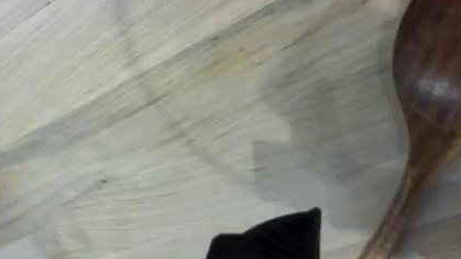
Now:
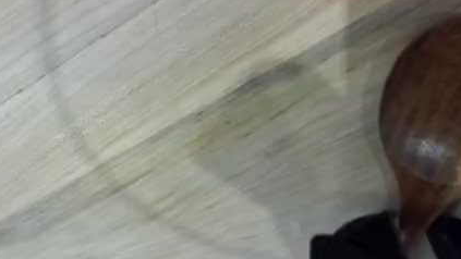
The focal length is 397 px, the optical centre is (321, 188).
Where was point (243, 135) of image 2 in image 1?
[256, 64]
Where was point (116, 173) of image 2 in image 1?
[134, 94]
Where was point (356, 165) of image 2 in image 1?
[366, 105]
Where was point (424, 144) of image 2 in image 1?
[437, 88]
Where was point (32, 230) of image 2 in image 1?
[59, 143]
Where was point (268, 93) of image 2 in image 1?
[282, 21]
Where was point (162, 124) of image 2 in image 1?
[179, 47]
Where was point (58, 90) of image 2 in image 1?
[82, 5]
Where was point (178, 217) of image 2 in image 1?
[191, 143]
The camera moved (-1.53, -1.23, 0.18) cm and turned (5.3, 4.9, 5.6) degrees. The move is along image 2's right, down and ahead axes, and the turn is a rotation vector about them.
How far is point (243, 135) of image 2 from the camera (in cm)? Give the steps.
Same point in image 1: (256, 64)
Lens distortion: small
Corrected for the turn = (256, 64) rotated by (-5.3, -4.9, -5.6) degrees = (213, 110)
Shift in x = 213 - 243 = -30 px
Pixels from centre = 213 - 321 = -108 px
Depth = (focal length × move right - pixels from centre × move ahead) / shift = (397 × (-1.53) - (-108) × 0.18) / (-30) = (-607.41 - (-19.44)) / (-30) = -587.97 / (-30) = 19.6 cm
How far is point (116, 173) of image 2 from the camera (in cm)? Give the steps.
Same point in image 1: (134, 94)
Lens distortion: small
Corrected for the turn = (134, 94) rotated by (-5.3, -4.9, -5.6) degrees = (87, 149)
Shift in x = 87 - 116 = -29 px
Pixels from centre = 87 - 321 = -234 px
Depth = (focal length × move right - pixels from centre × move ahead) / shift = (397 × (-1.53) - (-234) × 0.18) / (-29) = (-607.41 - (-42.12)) / (-29) = -565.29 / (-29) = 19.5 cm
